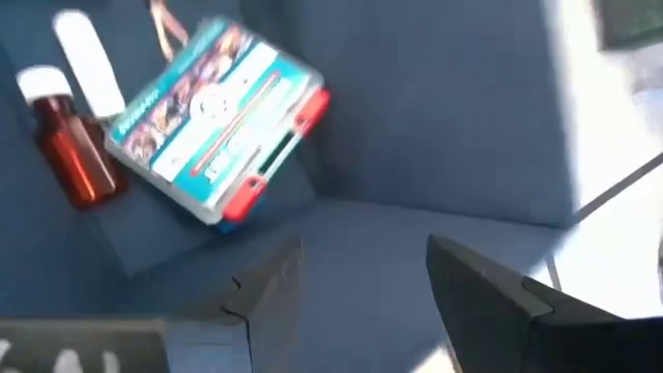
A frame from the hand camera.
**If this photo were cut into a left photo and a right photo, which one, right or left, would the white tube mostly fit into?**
left

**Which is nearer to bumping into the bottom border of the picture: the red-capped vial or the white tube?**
the red-capped vial

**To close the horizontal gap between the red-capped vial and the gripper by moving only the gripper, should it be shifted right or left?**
left

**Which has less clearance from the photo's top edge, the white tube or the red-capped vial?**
the white tube

